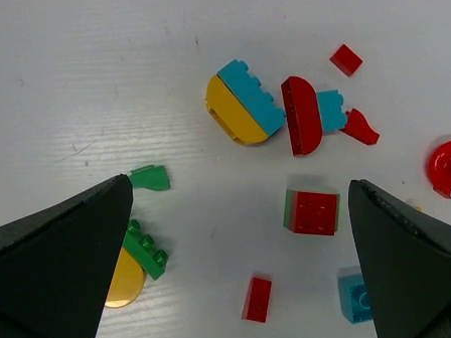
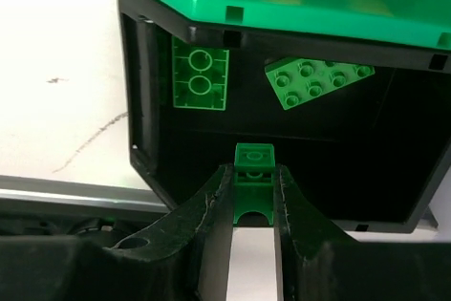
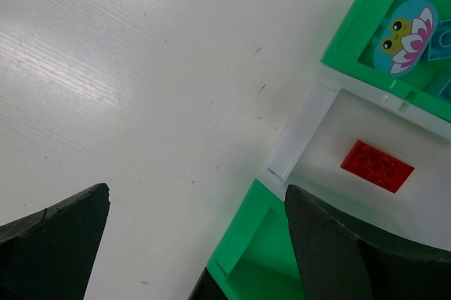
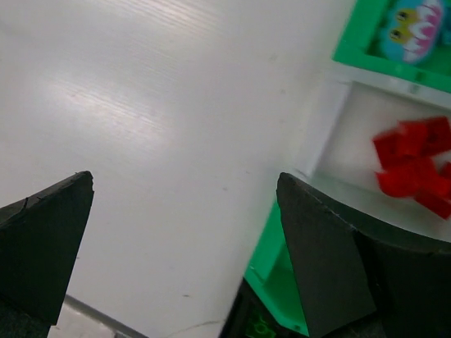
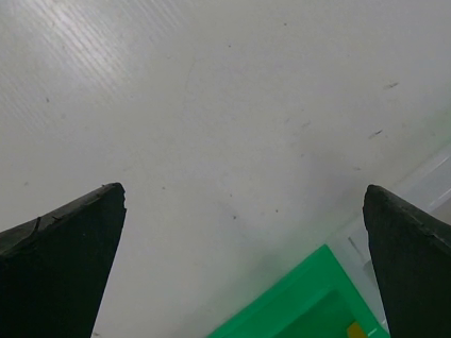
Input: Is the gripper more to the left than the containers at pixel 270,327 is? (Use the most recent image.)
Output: yes
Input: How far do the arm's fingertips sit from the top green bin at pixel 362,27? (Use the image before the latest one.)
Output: About 220 mm straight-line.
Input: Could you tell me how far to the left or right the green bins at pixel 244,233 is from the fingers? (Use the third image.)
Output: That's 42 mm to the right.
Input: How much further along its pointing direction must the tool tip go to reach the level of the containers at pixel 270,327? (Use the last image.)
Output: Roughly 6 mm.
